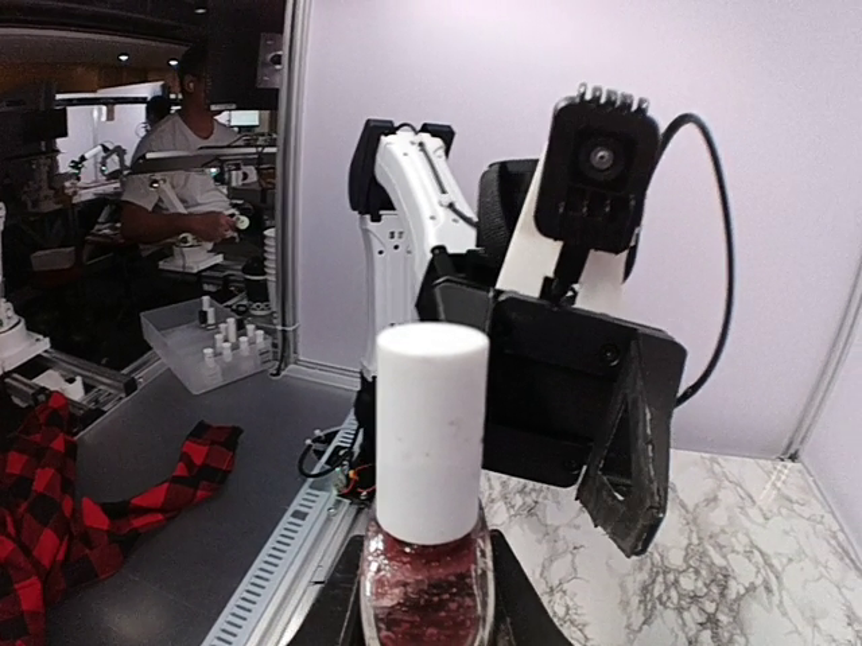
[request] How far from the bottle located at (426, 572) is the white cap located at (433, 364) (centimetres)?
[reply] Best guess: 3.2 cm.
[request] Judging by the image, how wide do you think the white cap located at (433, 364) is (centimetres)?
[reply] Roughly 1.5 cm.
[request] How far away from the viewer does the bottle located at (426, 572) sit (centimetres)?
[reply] Estimated at 6.1 cm.
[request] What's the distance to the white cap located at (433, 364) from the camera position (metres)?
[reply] Looks like 0.058 m.
